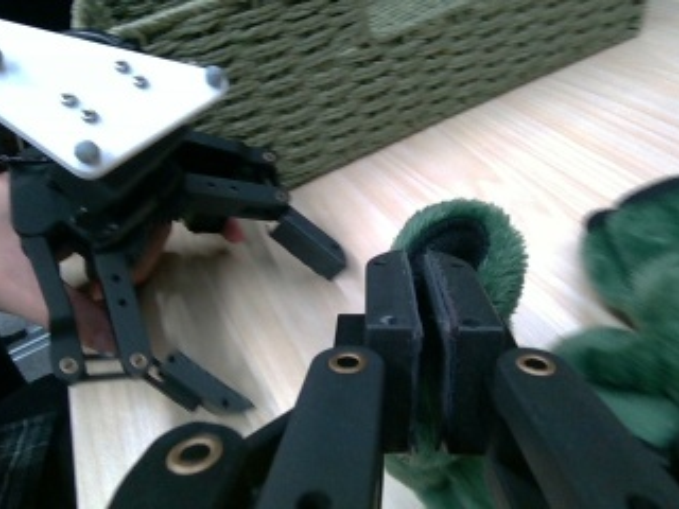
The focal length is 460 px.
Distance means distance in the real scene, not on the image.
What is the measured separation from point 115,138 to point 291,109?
14.2 centimetres

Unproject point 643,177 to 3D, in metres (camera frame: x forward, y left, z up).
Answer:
(0.247, -0.171, 0.043)

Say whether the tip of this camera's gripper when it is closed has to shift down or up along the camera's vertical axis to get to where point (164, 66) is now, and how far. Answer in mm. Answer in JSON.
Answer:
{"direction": "up", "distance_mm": 71}

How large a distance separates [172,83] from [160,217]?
6.8 cm

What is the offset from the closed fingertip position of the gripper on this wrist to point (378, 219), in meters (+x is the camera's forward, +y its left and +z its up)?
(0.160, -0.008, 0.027)

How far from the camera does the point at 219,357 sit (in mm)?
231

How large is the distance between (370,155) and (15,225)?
207 mm

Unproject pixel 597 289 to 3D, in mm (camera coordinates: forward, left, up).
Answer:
(184, -107, -15)

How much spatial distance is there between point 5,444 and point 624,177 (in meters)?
0.408

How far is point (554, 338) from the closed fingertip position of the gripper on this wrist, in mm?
117

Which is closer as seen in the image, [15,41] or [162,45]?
[15,41]

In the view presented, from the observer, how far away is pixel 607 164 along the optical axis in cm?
25.9

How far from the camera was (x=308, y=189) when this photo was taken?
0.307 meters

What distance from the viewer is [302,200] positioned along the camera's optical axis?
30.1 cm

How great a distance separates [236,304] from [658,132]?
0.887ft

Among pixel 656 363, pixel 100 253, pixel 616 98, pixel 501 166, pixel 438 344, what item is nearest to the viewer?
pixel 438 344

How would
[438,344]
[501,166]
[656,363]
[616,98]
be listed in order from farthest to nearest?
[616,98] → [501,166] → [656,363] → [438,344]

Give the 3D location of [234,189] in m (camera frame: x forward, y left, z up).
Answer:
(0.221, 0.049, 0.031)

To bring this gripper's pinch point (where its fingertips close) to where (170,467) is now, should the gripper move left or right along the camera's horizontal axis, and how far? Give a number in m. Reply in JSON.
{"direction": "left", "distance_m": 0.035}

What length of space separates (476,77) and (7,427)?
39.1 centimetres

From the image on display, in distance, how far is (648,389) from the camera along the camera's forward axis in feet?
0.446

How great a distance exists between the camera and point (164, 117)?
15.7 cm

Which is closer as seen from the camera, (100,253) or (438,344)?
(438,344)

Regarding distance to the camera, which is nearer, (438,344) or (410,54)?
(438,344)

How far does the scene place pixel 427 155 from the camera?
303 mm

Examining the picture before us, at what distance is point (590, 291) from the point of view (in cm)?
20.5

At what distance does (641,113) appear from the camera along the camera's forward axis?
0.284m
